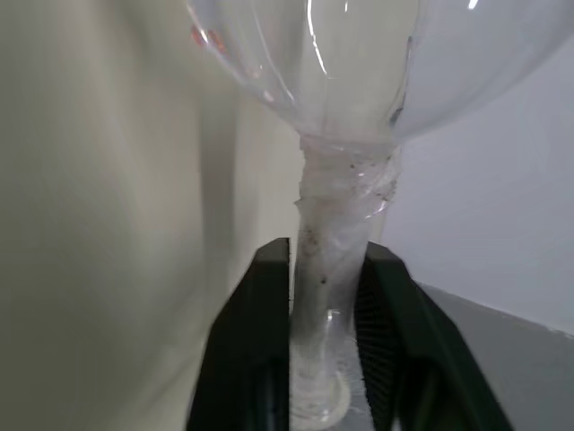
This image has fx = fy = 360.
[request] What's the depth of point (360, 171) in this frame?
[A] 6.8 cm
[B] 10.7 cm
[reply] A
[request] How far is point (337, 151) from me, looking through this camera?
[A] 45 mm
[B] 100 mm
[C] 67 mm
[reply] C
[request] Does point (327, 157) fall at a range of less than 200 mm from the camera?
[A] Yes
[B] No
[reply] A
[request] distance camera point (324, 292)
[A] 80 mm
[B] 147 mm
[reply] A
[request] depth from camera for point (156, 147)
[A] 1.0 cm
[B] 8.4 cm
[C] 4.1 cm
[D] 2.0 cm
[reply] B
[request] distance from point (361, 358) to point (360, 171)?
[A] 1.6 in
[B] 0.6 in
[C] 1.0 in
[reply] A
